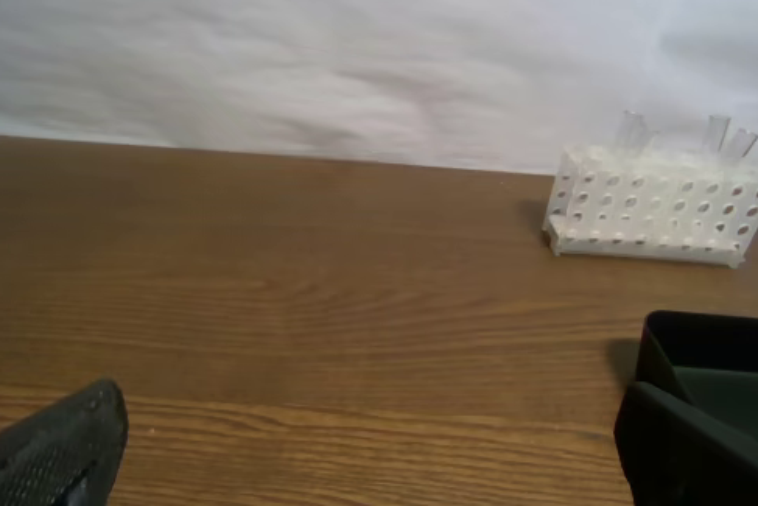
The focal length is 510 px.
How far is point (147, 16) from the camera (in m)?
0.57
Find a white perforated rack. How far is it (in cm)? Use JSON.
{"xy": [656, 204], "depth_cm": 45.1}
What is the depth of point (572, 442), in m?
0.30
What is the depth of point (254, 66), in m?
0.59
